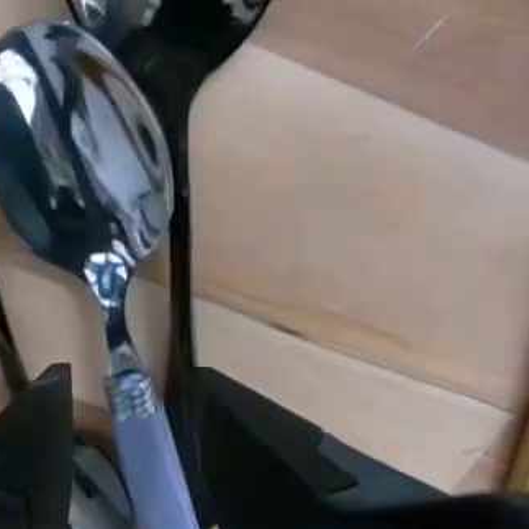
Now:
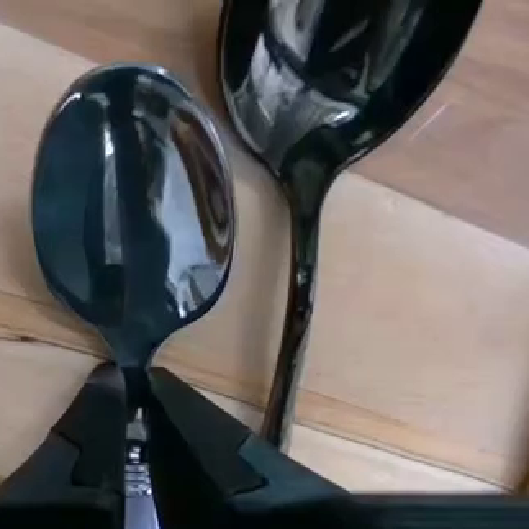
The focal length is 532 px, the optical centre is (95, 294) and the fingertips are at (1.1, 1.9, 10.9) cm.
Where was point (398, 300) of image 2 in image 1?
[400, 216]
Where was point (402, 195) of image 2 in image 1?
[402, 110]
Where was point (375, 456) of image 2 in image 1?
[383, 376]
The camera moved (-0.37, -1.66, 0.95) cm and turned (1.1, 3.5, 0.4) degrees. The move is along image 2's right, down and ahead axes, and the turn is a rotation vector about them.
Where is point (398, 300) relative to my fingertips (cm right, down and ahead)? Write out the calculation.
In image 1: (400, 216)
Lens distortion: small
With the camera's turn undone = (400, 216) rotated by (-1.1, -3.5, -0.4) degrees = (357, 227)
Parallax in y = 227 − 300 = -73 px
Pixels from centre = 227 − 294 = -67 px
Depth = (focal length × move down − pixels from centre × move ahead) ÷ parallax = (532 × (-1.66) − (-67) × 0.95) ÷ (-73) = (-883.12 − (-63.65)) ÷ (-73) = -819.47 ÷ (-73) = 11.2 cm
Right of the camera = (x − centre x) × depth ÷ focal length = (398 − 95) × 11.2 ÷ 532 = 6.4 cm
Down from the camera = (y − centre y) × depth ÷ focal length = (300 − 294) × 11.2 ÷ 532 = 0.1 cm
Offset = (right, down, depth) − fingertips = (6.4, 0.1, 11.2) − (1.1, 1.9, 10.9) = (5.3, -1.8, 0.3) cm
Is that point where the fingertips would close? no
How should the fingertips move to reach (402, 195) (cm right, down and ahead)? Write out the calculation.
In image 1: (402, 110)
Lens distortion: small
With the camera's turn undone = (402, 110) rotated by (-1.1, -3.5, -0.4) degrees = (357, 125)
Parallax in y = 125 − 195 = -70 px
Pixels from centre = 125 − 294 = -169 px
Depth = (focal length × move down − pixels from centre × move ahead) ÷ parallax = (532 × (-1.66) − (-169) × 0.95) ÷ (-70) = (-883.12 − (-160.55)) ÷ (-70) = -722.57 ÷ (-70) = 10.3 cm
Right of the camera = (x − centre x) × depth ÷ focal length = (402 − 95) × 10.3 ÷ 532 = 5.9 cm
Down from the camera = (y − centre y) × depth ÷ focal length = (195 − 294) × 10.3 ÷ 532 = -1.9 cm
Offset = (right, down, depth) − fingertips = (5.9, -1.9, 10.3) − (1.1, 1.9, 10.9) = (4.8, -3.8, -0.6) cm
Is that point where the fingertips would close? no
